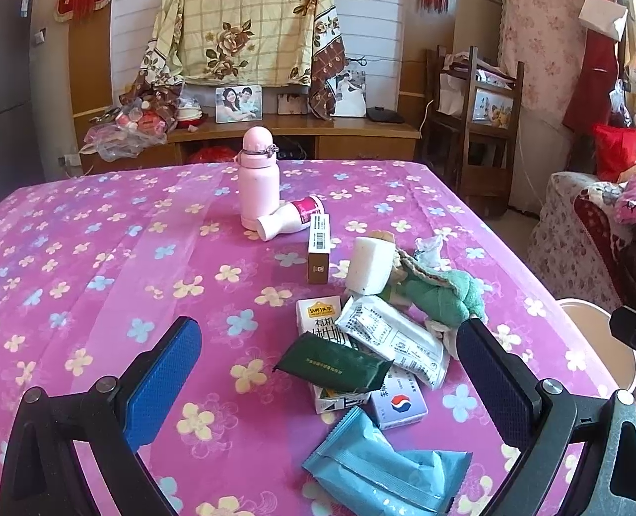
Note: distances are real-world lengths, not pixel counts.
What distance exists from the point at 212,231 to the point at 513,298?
0.487m

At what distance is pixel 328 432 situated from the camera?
0.235 meters

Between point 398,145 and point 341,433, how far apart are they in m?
1.498

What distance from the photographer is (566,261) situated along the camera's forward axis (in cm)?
78.7

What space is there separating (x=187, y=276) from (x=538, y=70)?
6.264 ft

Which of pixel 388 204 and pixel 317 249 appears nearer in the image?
pixel 317 249

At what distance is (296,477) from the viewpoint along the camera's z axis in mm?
200

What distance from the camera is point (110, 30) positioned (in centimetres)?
108.2

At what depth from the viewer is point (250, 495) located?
184 millimetres

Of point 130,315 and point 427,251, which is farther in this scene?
point 427,251

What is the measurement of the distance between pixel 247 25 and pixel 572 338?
5.614ft

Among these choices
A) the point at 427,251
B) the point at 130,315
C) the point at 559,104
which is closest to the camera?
the point at 130,315

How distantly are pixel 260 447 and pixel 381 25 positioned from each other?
6.272 ft

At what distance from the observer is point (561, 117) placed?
1174mm

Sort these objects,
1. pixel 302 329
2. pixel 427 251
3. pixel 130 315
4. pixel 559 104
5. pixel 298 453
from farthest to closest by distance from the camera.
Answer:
pixel 559 104 → pixel 427 251 → pixel 130 315 → pixel 302 329 → pixel 298 453

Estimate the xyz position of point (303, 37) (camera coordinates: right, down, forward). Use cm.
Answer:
(-8.1, -106.7, 120.8)

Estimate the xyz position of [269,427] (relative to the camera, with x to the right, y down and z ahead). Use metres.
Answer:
(-0.043, 0.150, 0.238)

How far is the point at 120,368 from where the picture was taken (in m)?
0.268

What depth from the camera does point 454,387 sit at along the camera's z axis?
0.268m

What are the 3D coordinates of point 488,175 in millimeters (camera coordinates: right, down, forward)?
(885, -419, 1373)

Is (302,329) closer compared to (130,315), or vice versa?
(302,329)

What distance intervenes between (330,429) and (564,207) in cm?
102.7

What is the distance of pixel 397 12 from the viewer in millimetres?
1304
